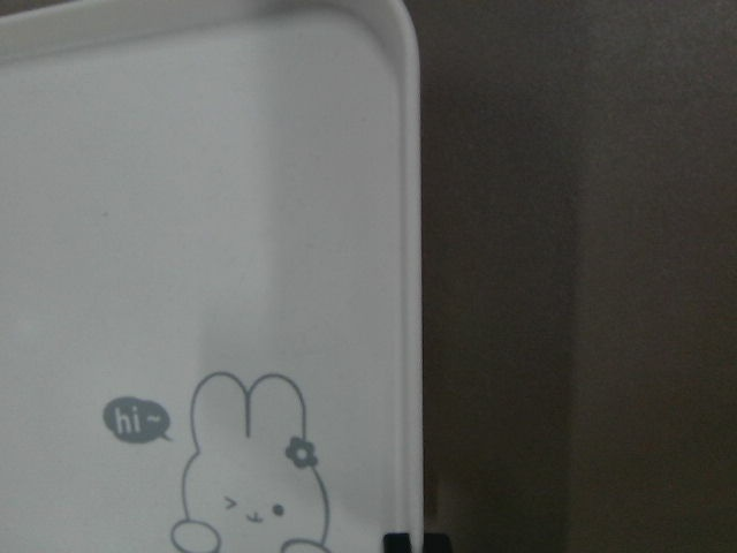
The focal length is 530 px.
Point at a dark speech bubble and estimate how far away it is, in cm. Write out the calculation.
Location: (136, 421)
Edges: (137, 399), (137, 442)
Size in the image = 442 − 399 = 43 px
Actual size ≈ 1.6 cm
Depth = focal length × actual size / size in the image = 530 × 1.6 / 43 = 19.7 cm
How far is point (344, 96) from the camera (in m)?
0.17
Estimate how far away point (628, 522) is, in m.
0.16
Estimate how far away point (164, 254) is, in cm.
18.3
